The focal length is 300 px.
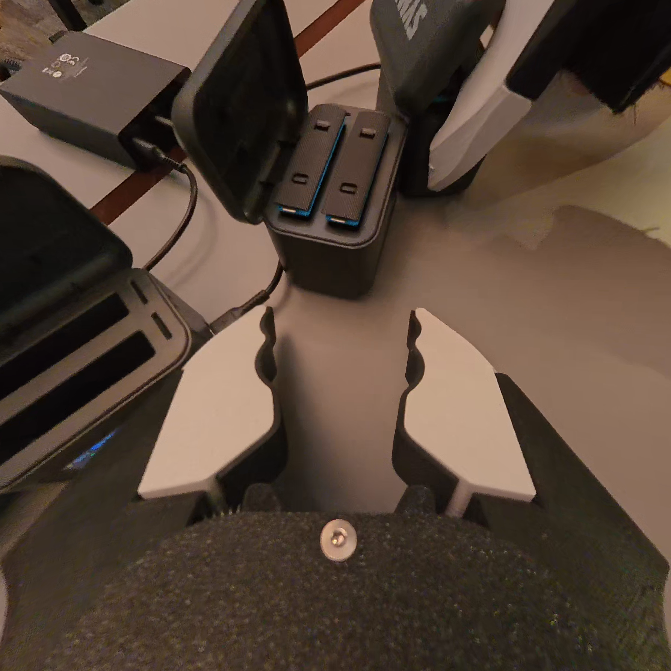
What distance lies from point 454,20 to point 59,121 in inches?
9.06

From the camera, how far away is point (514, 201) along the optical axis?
17.6 centimetres

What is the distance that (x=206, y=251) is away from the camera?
177 millimetres

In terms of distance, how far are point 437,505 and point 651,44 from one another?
0.145m

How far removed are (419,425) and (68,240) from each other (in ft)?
0.432

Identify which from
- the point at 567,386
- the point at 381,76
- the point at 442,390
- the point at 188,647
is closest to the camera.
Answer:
the point at 188,647

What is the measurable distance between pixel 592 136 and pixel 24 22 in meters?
2.497

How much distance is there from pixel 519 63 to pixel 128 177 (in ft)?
0.723

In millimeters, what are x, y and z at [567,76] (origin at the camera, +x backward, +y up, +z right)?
(-106, 94, 85)

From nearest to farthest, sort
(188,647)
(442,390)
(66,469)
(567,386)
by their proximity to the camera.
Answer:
(188,647) → (442,390) → (66,469) → (567,386)

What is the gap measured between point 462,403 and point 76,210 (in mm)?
136

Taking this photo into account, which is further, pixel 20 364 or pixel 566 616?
pixel 20 364

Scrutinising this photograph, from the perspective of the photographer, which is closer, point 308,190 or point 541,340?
point 308,190

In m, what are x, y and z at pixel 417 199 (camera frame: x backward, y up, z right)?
(-0.180, 0.082, 0.051)

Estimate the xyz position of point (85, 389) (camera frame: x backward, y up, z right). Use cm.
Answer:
(-11.0, -1.9, -8.8)

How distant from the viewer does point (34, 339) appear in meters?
0.110

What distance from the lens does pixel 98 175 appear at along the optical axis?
201mm

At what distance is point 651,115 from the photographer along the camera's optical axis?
0.191m

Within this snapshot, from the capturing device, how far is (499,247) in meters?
0.166

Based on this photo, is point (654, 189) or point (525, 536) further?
point (654, 189)

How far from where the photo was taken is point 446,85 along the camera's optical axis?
0.127m

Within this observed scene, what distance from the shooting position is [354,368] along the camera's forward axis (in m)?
0.149

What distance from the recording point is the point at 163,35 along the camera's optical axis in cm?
24.8
